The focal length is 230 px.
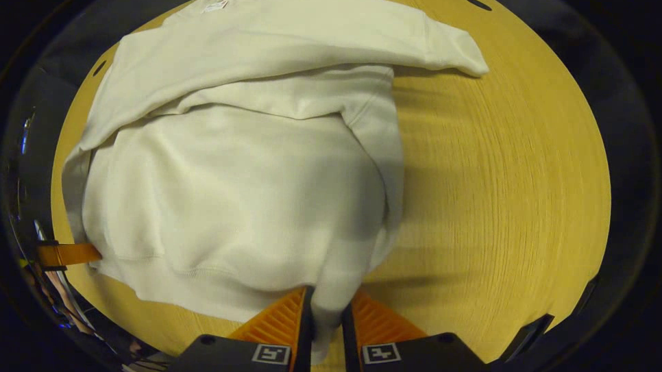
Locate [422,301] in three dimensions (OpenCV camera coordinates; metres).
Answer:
(0.070, 0.100, 0.136)

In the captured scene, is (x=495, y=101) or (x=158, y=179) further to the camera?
(x=495, y=101)

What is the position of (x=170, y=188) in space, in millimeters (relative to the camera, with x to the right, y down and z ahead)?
(-120, 2, 133)

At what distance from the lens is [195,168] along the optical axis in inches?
5.28

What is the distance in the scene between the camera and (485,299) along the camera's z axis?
13.2cm

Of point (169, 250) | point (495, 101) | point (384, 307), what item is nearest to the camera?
point (384, 307)

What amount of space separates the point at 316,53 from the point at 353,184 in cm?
10.4

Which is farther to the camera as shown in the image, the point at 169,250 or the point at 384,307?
the point at 169,250

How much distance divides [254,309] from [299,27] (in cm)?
25.4

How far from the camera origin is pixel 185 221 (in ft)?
0.427

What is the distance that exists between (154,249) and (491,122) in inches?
12.51

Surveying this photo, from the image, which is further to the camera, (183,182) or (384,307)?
(183,182)

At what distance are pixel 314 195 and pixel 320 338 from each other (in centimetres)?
10.7

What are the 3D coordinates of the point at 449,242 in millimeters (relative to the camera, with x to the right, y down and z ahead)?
(89, 47, 143)

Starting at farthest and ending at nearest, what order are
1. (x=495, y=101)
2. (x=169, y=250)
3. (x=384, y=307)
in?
(x=495, y=101) > (x=169, y=250) > (x=384, y=307)

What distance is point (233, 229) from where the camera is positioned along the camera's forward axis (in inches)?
5.11

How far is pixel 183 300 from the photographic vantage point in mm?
133

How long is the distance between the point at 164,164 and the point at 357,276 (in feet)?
0.548

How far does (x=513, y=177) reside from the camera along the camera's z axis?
5.73 inches

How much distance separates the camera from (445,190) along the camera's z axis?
0.148 metres

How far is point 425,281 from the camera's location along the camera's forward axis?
139mm

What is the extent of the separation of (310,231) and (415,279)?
0.290 feet

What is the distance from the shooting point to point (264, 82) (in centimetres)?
12.9
